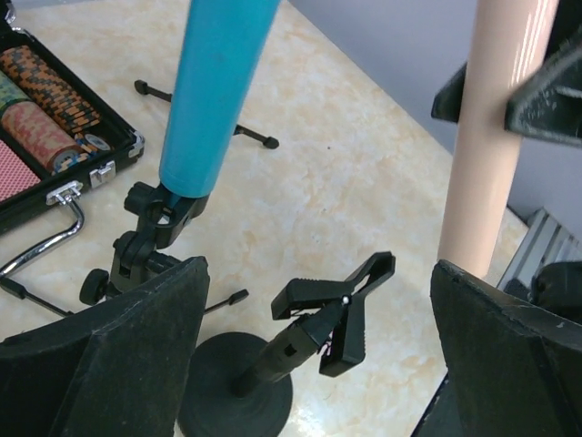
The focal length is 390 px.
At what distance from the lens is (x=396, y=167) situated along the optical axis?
0.626 m

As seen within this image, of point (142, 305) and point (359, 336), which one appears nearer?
point (142, 305)

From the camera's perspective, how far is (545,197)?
697 mm

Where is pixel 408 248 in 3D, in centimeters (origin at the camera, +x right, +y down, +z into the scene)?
(16.6, 4.3, 54.3)

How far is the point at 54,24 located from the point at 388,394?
626 mm

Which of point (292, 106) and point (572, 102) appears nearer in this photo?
point (572, 102)

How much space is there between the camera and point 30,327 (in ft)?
1.139

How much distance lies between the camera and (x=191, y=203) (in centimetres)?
22.2

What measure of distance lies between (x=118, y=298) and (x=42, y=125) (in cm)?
36.8

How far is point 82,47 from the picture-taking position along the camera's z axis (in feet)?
1.741

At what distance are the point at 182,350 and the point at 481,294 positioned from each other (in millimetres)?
91

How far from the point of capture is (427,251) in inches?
21.78

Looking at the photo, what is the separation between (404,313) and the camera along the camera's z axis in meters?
0.483

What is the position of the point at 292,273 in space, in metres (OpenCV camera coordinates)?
(0.002, 0.064, 0.460)

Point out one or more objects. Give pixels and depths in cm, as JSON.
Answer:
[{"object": "blue mic", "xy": [215, 91], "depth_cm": 17.3}, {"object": "stand", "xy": [324, 314], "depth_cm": 19.4}, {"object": "case", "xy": [33, 205], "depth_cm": 37.1}]

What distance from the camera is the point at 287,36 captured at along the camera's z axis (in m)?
0.713

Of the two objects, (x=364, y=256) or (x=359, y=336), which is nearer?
(x=359, y=336)

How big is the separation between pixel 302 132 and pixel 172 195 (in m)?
0.399
